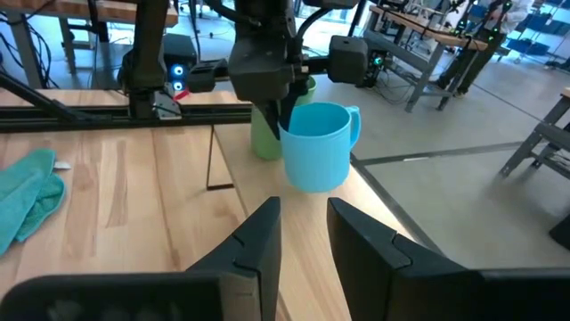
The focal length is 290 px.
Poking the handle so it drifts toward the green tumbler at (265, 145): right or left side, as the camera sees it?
right

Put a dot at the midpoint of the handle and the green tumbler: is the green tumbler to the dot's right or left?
left

